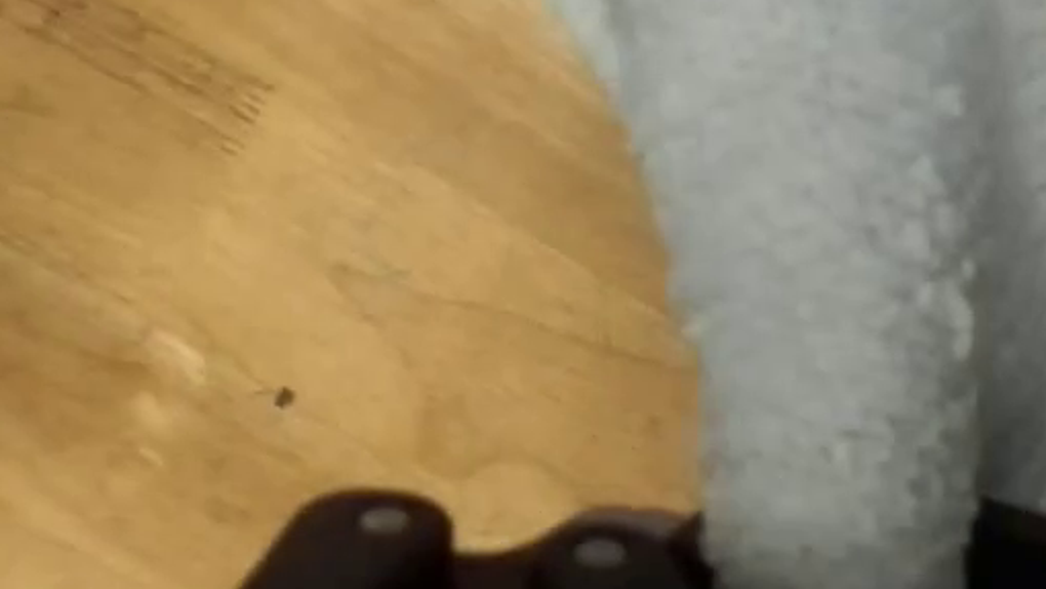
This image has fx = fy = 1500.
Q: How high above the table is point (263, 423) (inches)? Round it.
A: 0 inches
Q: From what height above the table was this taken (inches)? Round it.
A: 14 inches
